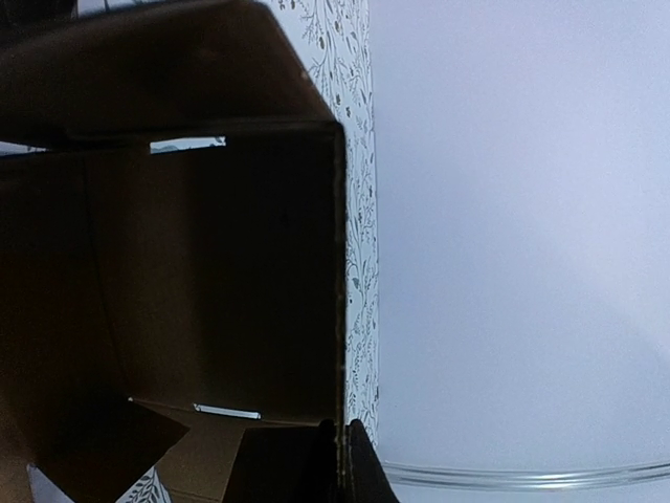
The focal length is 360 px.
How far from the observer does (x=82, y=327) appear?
12.7 cm

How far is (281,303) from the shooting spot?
0.444 feet

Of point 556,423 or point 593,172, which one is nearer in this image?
point 593,172

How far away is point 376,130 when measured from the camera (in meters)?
0.577

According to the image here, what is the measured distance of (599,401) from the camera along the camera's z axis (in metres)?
0.493

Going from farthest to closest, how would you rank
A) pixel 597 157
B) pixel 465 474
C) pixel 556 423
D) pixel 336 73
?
pixel 465 474
pixel 556 423
pixel 597 157
pixel 336 73

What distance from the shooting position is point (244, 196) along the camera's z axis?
129 mm

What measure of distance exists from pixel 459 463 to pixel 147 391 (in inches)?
26.31

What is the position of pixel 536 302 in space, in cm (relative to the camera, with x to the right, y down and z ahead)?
(32.9, 8.6, 52.2)

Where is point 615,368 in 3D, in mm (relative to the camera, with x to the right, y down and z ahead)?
(496, 211, 478)

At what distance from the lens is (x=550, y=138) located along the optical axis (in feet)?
1.584

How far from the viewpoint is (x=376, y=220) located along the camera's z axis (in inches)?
23.34

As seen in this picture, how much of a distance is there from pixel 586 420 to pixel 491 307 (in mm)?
313

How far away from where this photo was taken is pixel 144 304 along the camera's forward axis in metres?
0.138

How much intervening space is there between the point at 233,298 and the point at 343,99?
14.19 inches

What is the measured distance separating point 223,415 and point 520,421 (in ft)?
2.014

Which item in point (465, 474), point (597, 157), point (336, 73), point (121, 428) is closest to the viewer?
point (121, 428)

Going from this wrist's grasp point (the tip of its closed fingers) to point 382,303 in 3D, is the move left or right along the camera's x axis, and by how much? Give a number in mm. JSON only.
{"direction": "right", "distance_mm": 78}

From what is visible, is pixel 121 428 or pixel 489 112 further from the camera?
pixel 489 112

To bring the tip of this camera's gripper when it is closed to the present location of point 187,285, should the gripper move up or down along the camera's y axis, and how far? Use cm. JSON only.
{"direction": "up", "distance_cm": 3.8}

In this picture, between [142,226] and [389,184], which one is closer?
[142,226]

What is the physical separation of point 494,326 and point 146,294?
551 millimetres

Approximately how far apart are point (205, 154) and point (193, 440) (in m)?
0.127

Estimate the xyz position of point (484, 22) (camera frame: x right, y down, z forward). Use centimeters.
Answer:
(25.0, -38.5, 48.7)

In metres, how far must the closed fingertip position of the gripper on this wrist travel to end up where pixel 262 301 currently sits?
0.061

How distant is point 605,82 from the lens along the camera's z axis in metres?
0.430

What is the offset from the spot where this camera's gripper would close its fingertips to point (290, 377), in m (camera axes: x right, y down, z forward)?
(-0.020, 0.000, 0.047)
